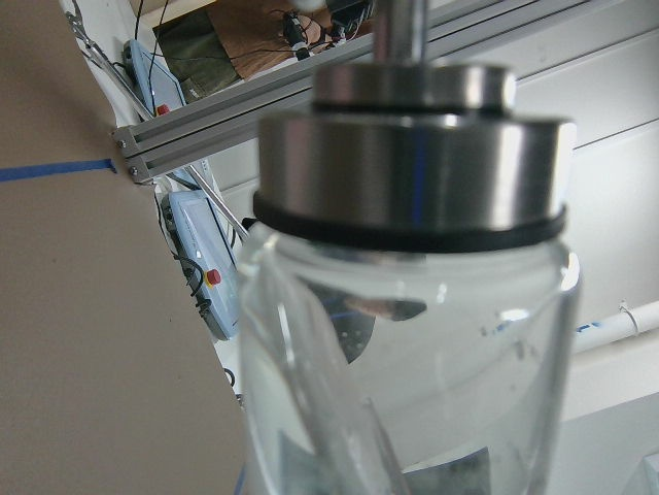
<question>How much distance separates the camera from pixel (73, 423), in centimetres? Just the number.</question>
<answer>34.6</answer>
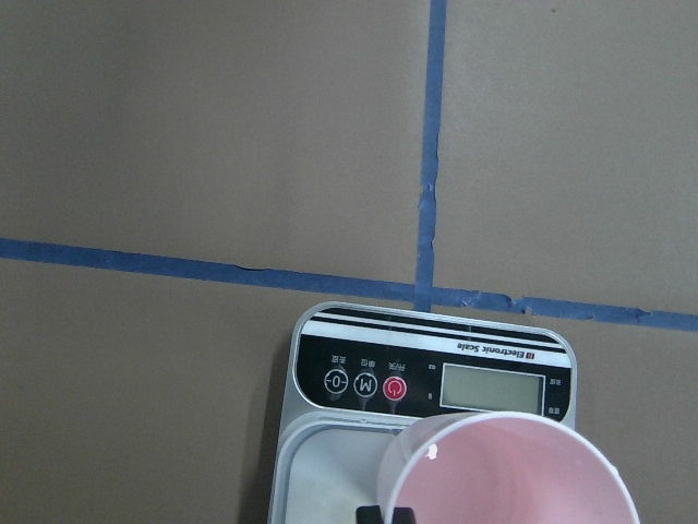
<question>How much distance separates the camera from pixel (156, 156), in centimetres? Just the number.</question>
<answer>27.3</answer>
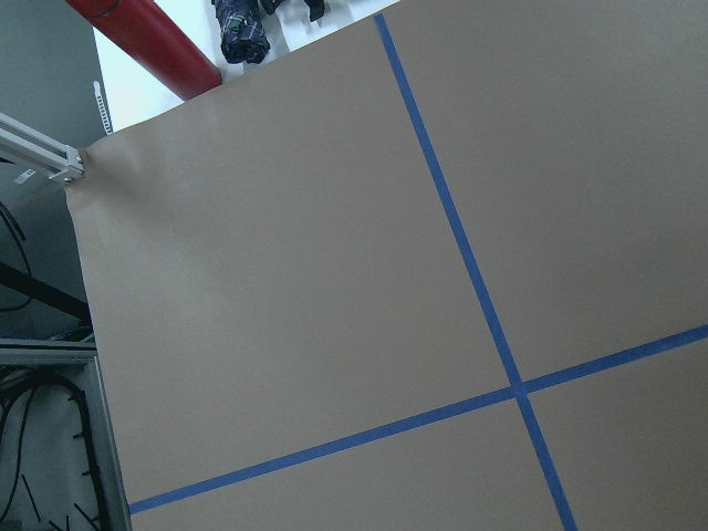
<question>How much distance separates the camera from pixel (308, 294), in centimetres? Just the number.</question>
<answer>50.4</answer>
